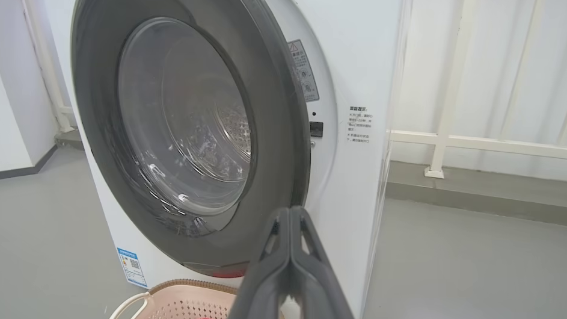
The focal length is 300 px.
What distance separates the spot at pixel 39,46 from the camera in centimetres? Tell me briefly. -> Somewhere near 187.7 cm.
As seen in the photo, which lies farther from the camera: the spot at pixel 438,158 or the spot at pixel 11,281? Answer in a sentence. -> It's the spot at pixel 438,158.
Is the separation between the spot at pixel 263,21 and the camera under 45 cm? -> Yes
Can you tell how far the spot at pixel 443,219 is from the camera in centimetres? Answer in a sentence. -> Its depth is about 108.7 cm.
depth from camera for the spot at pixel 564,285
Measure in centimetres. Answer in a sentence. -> The depth is 75.8 cm.
